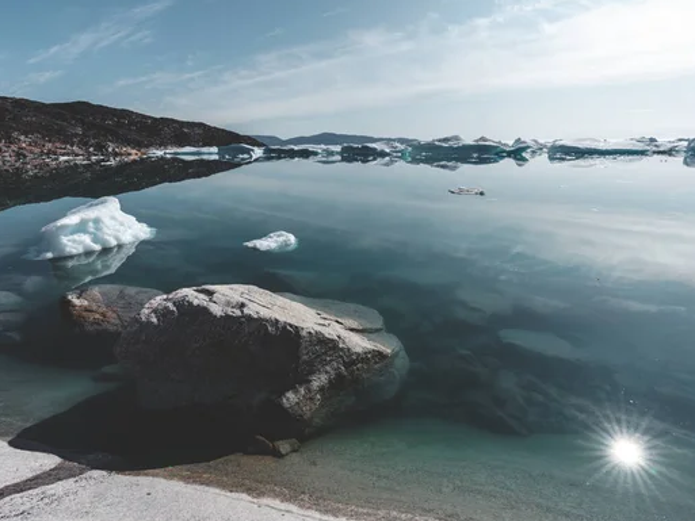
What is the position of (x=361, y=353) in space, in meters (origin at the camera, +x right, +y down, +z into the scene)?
(0.17, 1.20, 6.11)

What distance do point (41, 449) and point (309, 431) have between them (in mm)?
2640

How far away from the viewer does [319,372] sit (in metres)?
5.53

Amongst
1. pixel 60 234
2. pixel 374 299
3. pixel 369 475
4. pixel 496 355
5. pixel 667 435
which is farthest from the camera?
pixel 60 234

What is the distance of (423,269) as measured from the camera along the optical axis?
1114 cm

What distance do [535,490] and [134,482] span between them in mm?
3618

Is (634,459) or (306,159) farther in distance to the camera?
(306,159)

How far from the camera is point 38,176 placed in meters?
30.7

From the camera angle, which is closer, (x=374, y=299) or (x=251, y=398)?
(x=251, y=398)

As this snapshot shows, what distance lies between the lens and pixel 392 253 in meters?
12.5

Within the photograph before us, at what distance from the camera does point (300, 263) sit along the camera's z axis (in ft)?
37.6

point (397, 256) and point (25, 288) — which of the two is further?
point (397, 256)

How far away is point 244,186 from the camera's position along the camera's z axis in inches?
1057

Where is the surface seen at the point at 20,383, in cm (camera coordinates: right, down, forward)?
(-418, 158, 601)

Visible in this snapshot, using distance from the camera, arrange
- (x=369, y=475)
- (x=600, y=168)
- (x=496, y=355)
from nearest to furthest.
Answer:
(x=369, y=475) → (x=496, y=355) → (x=600, y=168)

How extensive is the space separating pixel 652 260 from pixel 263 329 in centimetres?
1056

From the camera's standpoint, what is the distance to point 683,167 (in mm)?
42337

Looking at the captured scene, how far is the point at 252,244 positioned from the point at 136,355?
24.4 feet

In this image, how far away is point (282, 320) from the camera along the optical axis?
5.40 metres

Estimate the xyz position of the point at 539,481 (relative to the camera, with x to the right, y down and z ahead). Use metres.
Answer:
(1.85, 2.12, 4.60)

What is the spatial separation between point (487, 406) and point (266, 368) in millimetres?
2800

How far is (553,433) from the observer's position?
5.43 meters

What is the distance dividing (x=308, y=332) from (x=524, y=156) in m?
64.8
